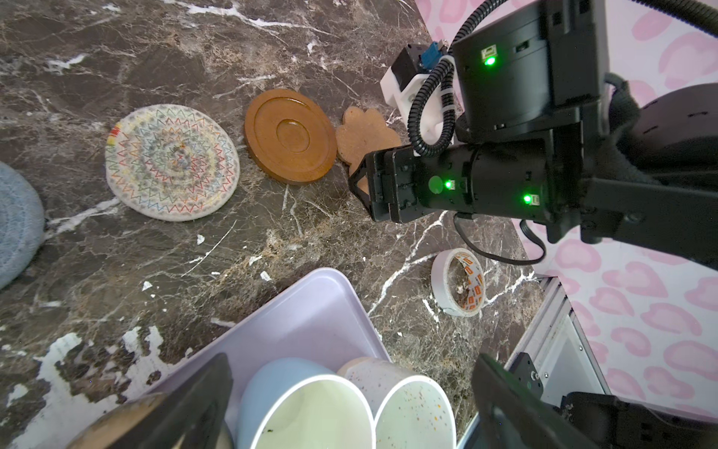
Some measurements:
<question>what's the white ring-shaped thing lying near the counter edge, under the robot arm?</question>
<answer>It's a roll of tape.</answer>
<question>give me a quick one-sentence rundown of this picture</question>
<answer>A black robot arm reaches over a dark veined counter with several round flat pieces on it, next to a lilac tray holding cups.</answer>
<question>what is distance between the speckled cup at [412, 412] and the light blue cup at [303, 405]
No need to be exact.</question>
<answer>Around 107 mm, point to point.</answer>
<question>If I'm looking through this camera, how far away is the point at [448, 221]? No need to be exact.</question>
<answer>Roughly 412 mm from the viewpoint.</answer>
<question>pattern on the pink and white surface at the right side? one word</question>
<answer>Hearts</answer>
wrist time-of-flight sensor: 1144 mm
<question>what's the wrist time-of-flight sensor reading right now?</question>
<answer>The wrist time-of-flight sensor reads 1144 mm.</answer>
